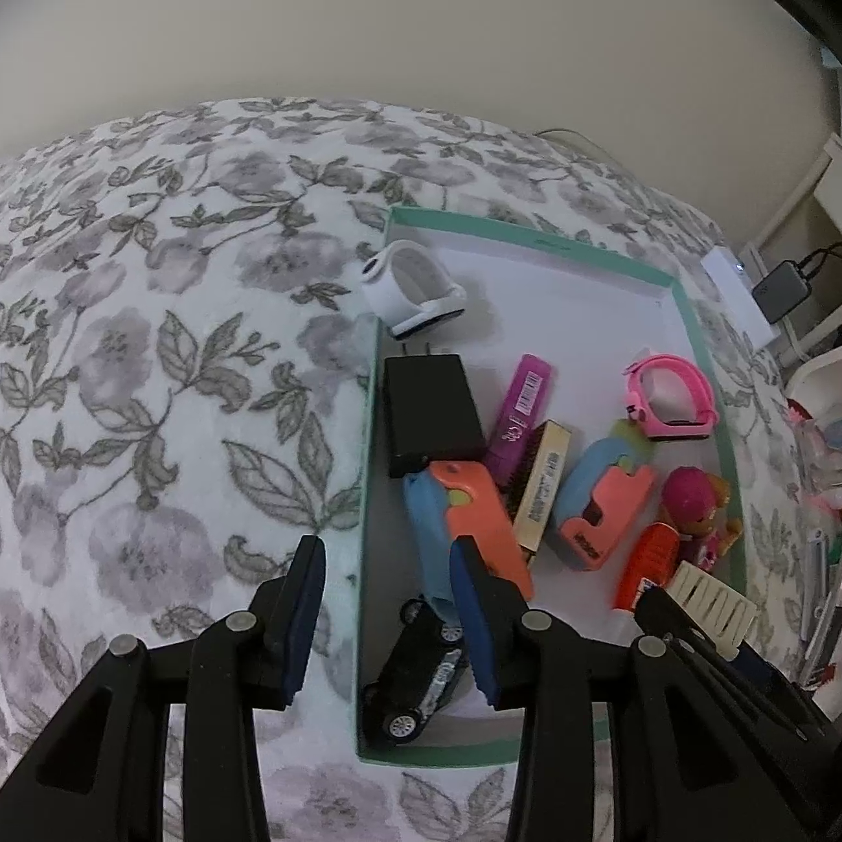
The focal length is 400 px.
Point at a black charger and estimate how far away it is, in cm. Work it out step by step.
Position in the image: (427, 414)
Edges: (383, 418), (476, 408)
Size in pixels = √((476 - 383)² + (418 - 408)²) = 94 px
Real size ≈ 4.2 cm
Depth = focal length × real size / size in pixels = 400 × 4.2 / 94 = 17.9 cm
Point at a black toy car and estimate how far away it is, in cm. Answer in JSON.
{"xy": [419, 674], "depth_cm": 13.6}
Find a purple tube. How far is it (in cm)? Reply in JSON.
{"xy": [519, 407], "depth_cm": 19.6}
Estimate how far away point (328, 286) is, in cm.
22.9
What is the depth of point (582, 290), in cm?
24.5
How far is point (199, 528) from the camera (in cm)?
17.6
